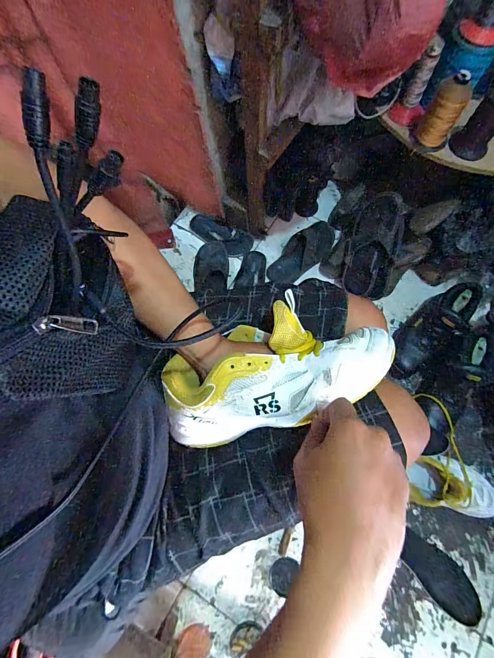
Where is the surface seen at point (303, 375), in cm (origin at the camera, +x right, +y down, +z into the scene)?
(6.2, 4.8, 34.6)

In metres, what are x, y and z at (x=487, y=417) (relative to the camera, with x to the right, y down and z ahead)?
(0.611, 0.217, 0.796)

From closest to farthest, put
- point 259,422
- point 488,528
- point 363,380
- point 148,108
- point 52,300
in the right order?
point 52,300
point 363,380
point 259,422
point 148,108
point 488,528

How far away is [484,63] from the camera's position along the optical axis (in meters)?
0.56

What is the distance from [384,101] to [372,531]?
819mm

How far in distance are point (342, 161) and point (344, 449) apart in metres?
0.80

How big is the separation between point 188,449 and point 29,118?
1.152ft

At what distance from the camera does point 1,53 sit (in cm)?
44.2

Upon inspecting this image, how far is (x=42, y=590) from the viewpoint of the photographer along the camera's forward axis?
25.2 cm

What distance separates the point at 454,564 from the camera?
2.468ft

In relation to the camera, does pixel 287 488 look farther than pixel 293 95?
No

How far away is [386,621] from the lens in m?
0.74

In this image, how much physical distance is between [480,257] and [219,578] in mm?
1012

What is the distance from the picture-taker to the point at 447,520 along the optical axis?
779 mm

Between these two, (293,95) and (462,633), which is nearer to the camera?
(293,95)

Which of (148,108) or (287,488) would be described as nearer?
(287,488)

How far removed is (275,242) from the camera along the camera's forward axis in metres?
0.99

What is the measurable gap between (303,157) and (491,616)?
1145 mm

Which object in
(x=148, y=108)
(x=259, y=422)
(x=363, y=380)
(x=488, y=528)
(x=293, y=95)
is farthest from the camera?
(x=488, y=528)

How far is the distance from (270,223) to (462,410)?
733mm

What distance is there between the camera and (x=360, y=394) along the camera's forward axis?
339mm

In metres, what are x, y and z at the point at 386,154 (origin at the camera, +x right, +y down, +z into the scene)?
(0.353, -0.441, 0.753)

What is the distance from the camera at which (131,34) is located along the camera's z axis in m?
0.52
